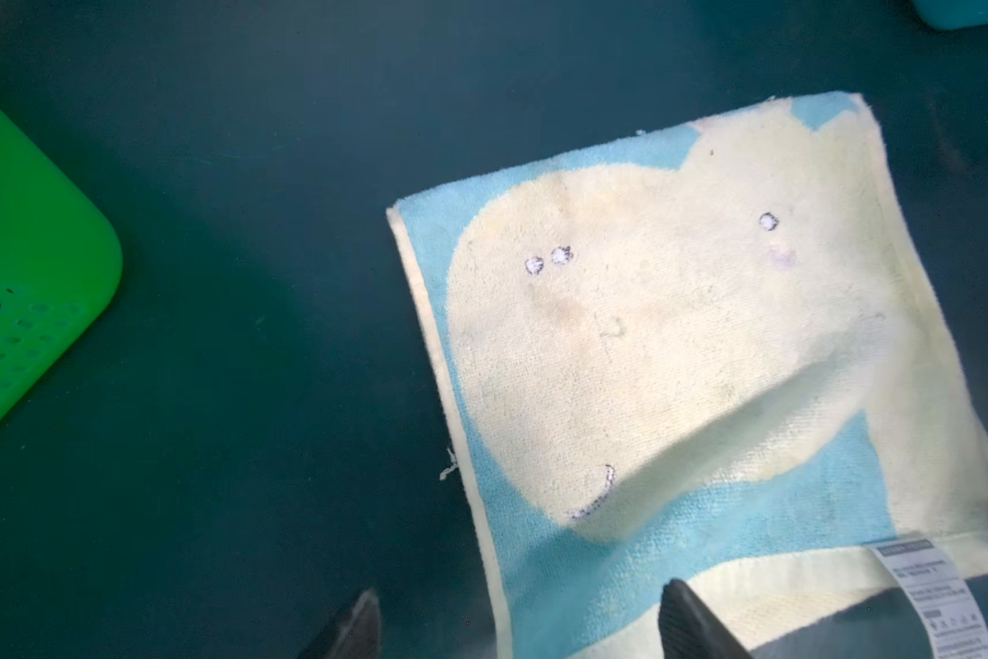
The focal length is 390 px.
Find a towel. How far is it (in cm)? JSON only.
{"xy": [710, 413], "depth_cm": 18.1}
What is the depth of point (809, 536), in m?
0.17
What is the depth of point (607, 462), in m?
0.17
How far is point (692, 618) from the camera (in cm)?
7.8
